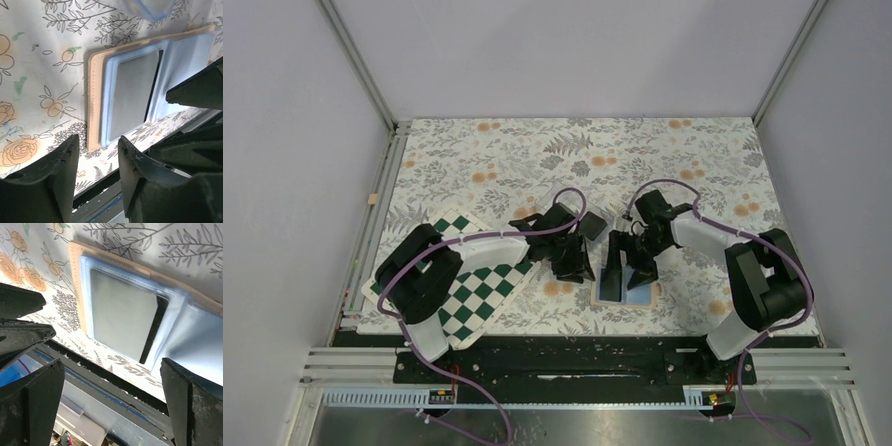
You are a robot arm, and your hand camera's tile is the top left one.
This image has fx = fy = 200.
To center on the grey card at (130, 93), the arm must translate right.
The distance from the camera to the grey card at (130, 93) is 18 cm.
